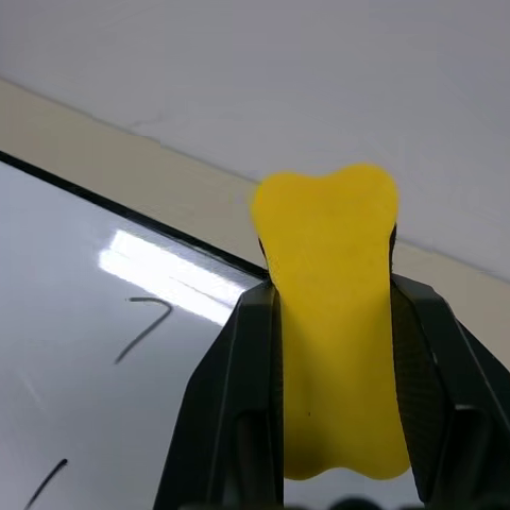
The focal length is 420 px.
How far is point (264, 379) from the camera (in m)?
0.07
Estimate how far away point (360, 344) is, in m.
0.09
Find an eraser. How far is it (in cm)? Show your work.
Location: (335, 328)
Endpoints: (323, 175), (336, 468)
Apparent size = √((336 - 323)² + (468 - 175)²) = 293 px
Actual size ≈ 6.6 cm
Distance from the camera = focal length × actual size / apparent size = 420 × 6.6 / 293 = 9.5 cm
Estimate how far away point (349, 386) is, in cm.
9.0
